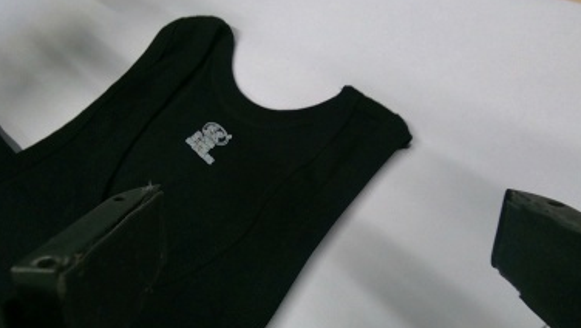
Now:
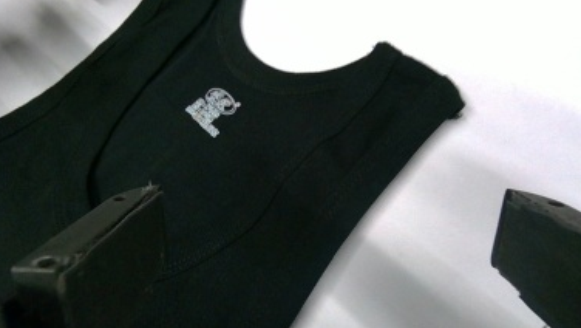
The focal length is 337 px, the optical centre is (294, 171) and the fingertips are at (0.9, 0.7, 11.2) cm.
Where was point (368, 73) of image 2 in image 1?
[336, 111]
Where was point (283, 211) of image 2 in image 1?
[266, 225]
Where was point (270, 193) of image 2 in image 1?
[255, 211]
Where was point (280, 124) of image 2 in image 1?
[264, 153]
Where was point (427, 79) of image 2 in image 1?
[383, 116]
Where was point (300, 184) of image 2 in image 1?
[280, 203]
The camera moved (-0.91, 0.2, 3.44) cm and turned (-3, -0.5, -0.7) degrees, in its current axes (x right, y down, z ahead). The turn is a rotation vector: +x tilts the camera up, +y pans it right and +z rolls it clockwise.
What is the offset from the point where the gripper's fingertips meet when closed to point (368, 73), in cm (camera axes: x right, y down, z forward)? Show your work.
Same point in image 1: (336, 111)
Lens distortion: small
Corrected for the turn = (336, 111) rotated by (3, 0.5, 0.7) degrees = (340, 93)
Parallax in x = 340 − 368 = -28 px
Pixels from centre = 340 − 294 = 46 px
Depth = (focal length × move right − pixels from centre × move ahead) ÷ parallax = (337 × (-0.91) − 46 × 3.44) ÷ (-28) = (-306.67 − 158.24) ÷ (-28) = -464.91 ÷ (-28) = 16.6 cm
Right of the camera = (x − centre x) × depth ÷ focal length = (368 − 294) × 16.6 ÷ 337 = 3.6 cm
Down from the camera = (y − centre y) × depth ÷ focal length = (73 − 171) × 16.6 ÷ 337 = -4.8 cm
From the fingertips = (right, down, depth) − fingertips = (3.6, -4.8, 16.6) − (0.9, 0.7, 11.2) = (2.7, -5.5, 5.4) cm
If I closed now, would that point be between the fingertips? no
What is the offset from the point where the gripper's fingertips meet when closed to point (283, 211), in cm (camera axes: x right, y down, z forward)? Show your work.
Same point in image 1: (266, 225)
Lens distortion: small
Corrected for the turn = (266, 225) rotated by (3, 0.5, 0.7) degrees = (269, 207)
Parallax in x = 269 − 283 = -14 px
Pixels from centre = 269 − 294 = -25 px
Depth = (focal length × move right − pixels from centre × move ahead) ÷ parallax = (337 × (-0.91) − (-25) × 3.44) ÷ (-14) = (-306.67 − (-86)) ÷ (-14) = -220.67 ÷ (-14) = 15.8 cm
Right of the camera = (x − centre x) × depth ÷ focal length = (283 − 294) × 15.8 ÷ 337 = -0.5 cm
Down from the camera = (y − centre y) × depth ÷ focal length = (211 − 171) × 15.8 ÷ 337 = 1.9 cm
From the fingertips = (right, down, depth) − fingertips = (-0.5, 1.9, 15.8) − (0.9, 0.7, 11.2) = (-1.4, 1.2, 4.6) cm
If I closed now, would that point be between the fingertips? no
